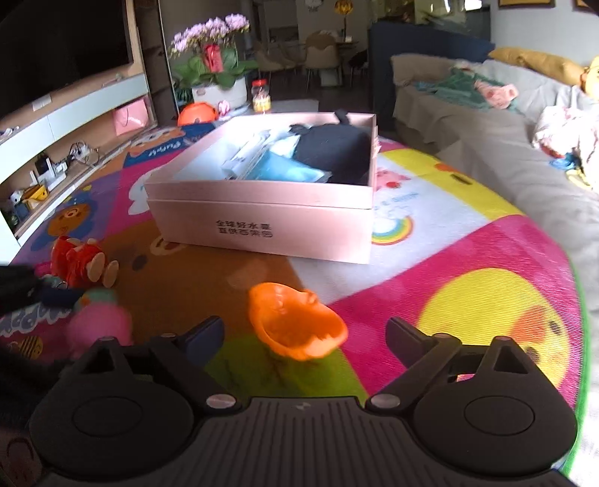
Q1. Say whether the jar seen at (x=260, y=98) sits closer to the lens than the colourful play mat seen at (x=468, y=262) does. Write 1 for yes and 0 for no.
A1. 0

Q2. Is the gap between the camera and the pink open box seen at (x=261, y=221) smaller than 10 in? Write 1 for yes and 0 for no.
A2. 1

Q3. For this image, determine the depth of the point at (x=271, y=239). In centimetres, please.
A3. 22.0 cm.

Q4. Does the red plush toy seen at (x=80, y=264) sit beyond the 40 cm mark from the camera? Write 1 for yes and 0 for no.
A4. 0

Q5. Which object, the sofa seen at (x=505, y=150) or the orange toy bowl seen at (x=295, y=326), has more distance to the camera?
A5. The sofa.

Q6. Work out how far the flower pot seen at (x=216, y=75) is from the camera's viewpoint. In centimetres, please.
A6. 96.7 cm.

